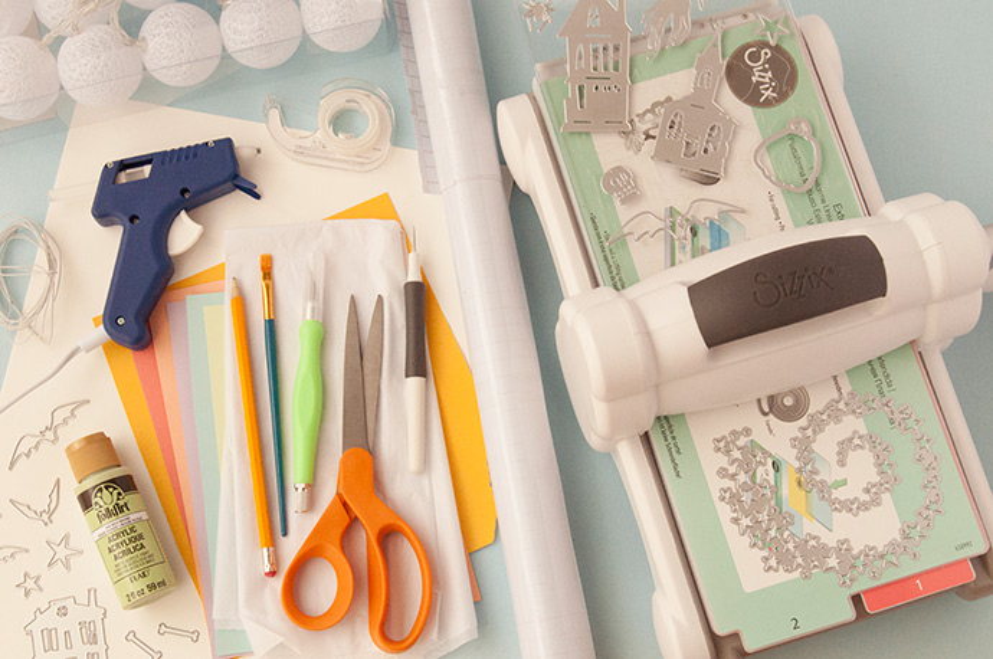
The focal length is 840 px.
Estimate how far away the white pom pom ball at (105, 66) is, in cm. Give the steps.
Opposite edges: (56, 65), (143, 65)
True span across the line of sight ≈ 7.3 cm
Span in pixels = 143 − 56 = 87 px
Distance = focal length × true span ÷ span in pixels = 840 × 7.3 ÷ 87 = 70.5 cm
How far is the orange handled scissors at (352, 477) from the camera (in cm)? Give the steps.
Opposite edges: (355, 304), (283, 608)
True span across the line of sight ≈ 23.1 cm
Span in pixels = √((355 − 283)² + (608 − 304)²) = 312 px
Distance = focal length × true span ÷ span in pixels = 840 × 23.1 ÷ 312 = 62.2 cm
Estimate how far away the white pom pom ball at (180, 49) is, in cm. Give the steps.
Opposite edges: (180, 2), (180, 87)
True span across the line of sight ≈ 7.2 cm
Span in pixels = 87 − 2 = 85 px
Distance = focal length × true span ÷ span in pixels = 840 × 7.2 ÷ 85 = 71.2 cm
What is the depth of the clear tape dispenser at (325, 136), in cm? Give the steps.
Opposite edges: (264, 123), (395, 123)
True span across the line of sight ≈ 11.5 cm
Span in pixels = 395 − 264 = 131 px
Distance = focal length × true span ÷ span in pixels = 840 × 11.5 ÷ 131 = 73.7 cm
